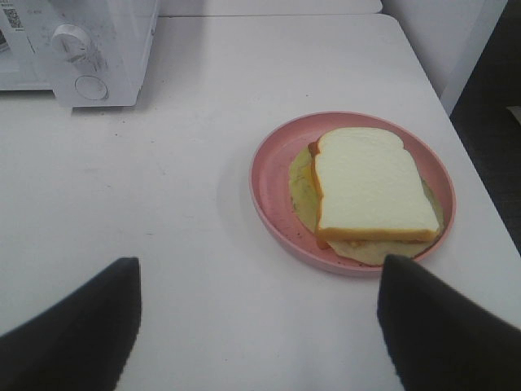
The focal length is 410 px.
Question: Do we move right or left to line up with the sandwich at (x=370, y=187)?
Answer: Right.

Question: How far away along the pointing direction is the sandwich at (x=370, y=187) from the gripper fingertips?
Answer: About 24.9 centimetres.

